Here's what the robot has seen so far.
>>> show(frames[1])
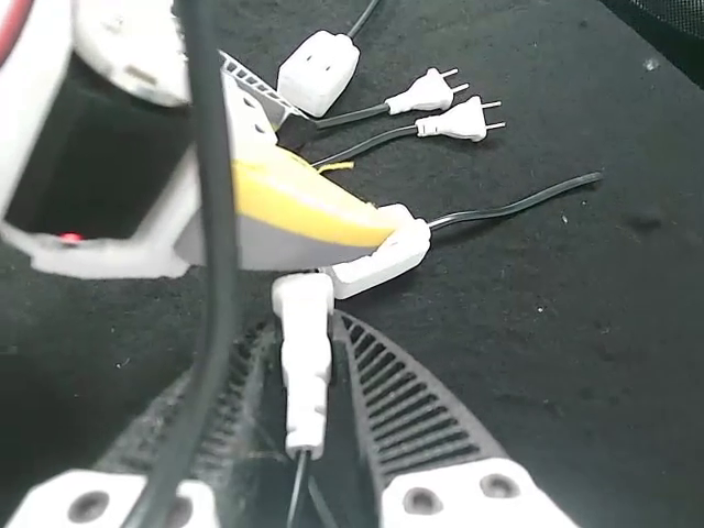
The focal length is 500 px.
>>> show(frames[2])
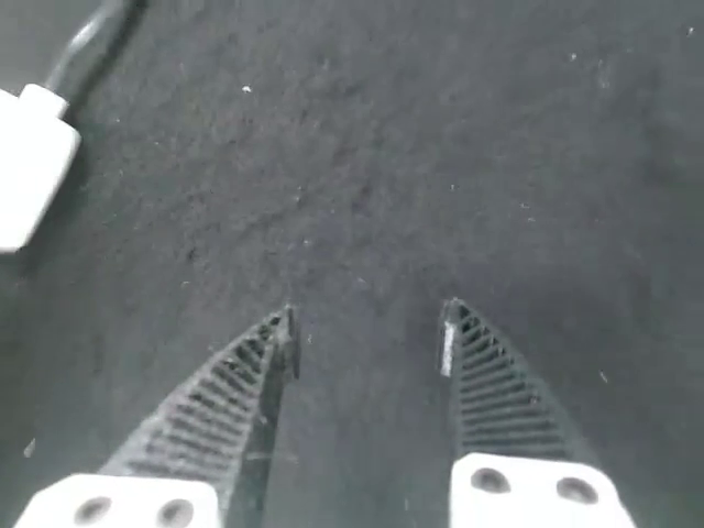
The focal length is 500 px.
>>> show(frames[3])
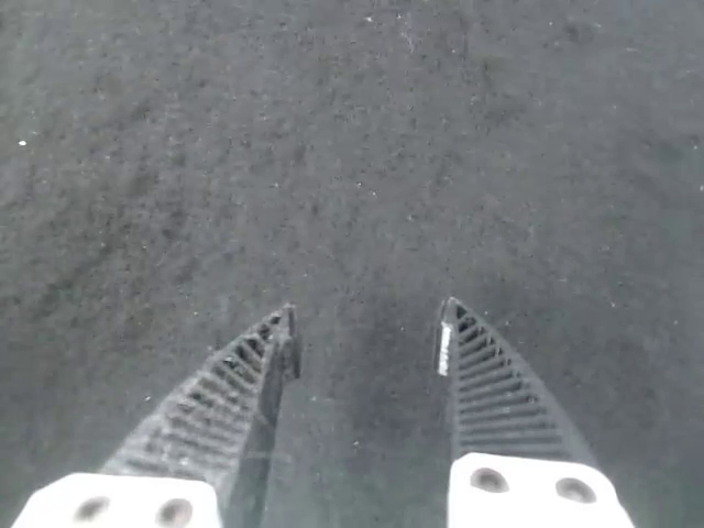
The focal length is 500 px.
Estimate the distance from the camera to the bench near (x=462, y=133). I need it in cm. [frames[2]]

About 18.6 cm.

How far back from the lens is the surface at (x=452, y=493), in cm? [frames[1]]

About 7.5 cm.

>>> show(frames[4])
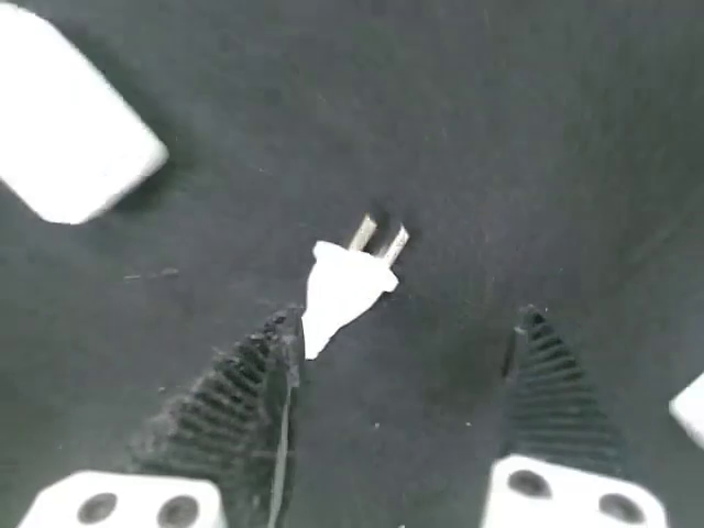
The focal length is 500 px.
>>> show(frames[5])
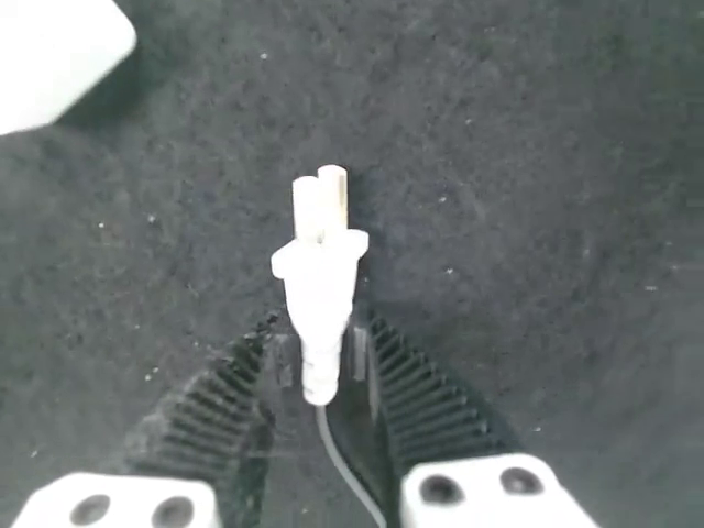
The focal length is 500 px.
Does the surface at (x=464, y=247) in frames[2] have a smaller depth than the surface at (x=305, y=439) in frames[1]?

No.

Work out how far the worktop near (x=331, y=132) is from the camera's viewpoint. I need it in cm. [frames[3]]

About 16.5 cm.

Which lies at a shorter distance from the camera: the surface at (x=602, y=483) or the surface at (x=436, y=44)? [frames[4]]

The surface at (x=602, y=483).

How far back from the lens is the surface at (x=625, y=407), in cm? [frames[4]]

About 18.0 cm.

